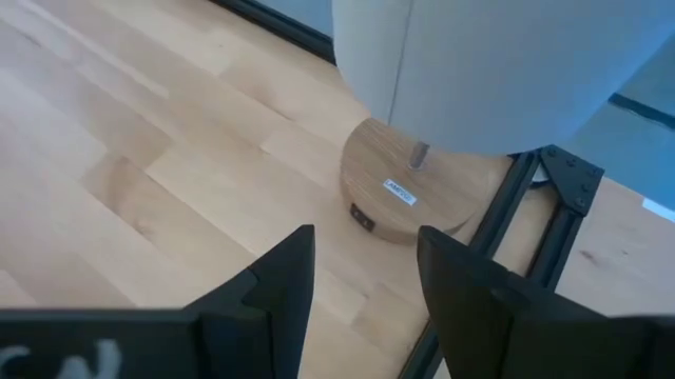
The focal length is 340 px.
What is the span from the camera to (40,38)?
17.09 inches

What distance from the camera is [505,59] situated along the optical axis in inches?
4.60

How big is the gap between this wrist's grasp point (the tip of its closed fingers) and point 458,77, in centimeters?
7.2

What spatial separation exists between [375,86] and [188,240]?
0.817 feet

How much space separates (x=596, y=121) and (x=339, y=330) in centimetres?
169.8

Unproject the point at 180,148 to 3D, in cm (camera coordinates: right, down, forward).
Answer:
(-16.9, -4.3, 36.8)

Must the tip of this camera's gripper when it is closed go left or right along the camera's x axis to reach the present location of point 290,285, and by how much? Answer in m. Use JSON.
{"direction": "left", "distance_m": 0.020}

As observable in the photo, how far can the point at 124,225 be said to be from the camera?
32.9 cm

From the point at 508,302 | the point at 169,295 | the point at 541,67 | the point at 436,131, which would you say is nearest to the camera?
the point at 508,302

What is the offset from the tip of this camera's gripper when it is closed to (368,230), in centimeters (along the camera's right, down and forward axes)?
(1.7, 2.0, 21.2)

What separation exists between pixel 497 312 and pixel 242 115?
370 mm

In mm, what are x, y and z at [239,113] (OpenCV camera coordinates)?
(-112, -86, 390)

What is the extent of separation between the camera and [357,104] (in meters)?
0.399

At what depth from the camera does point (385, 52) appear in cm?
13.9

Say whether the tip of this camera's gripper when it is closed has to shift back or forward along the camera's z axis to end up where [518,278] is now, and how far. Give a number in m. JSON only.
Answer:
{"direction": "back", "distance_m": 0.038}

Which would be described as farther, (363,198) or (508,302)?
(363,198)

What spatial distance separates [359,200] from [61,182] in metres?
0.303

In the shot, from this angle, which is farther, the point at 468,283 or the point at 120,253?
the point at 120,253

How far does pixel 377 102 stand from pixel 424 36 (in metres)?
0.048

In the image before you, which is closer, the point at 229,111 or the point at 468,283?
the point at 468,283

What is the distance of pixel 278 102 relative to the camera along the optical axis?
0.398 m

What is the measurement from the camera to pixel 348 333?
29.2cm

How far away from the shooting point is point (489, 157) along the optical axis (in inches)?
14.33

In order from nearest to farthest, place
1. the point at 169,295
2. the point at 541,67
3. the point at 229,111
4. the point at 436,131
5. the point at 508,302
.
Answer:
the point at 508,302 → the point at 541,67 → the point at 436,131 → the point at 169,295 → the point at 229,111

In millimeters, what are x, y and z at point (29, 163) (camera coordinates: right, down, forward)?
(-323, -26, 355)

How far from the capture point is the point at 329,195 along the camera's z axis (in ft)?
1.140

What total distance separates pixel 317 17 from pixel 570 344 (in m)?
0.466
